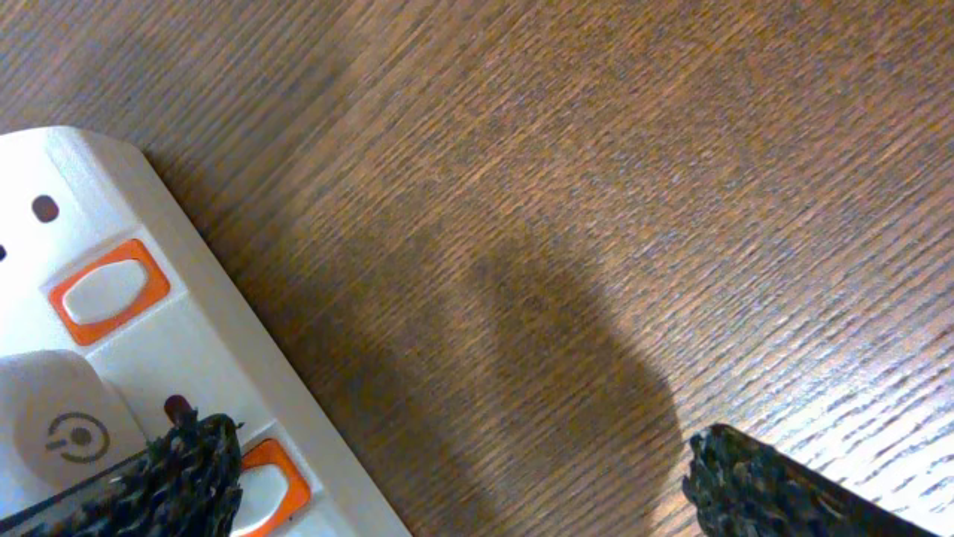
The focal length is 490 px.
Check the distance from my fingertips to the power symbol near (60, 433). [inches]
2.8 in.
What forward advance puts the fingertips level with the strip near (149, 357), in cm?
1.1 cm.
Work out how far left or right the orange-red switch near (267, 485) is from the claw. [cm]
Left 4.1 cm.
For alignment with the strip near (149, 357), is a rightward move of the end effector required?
No.
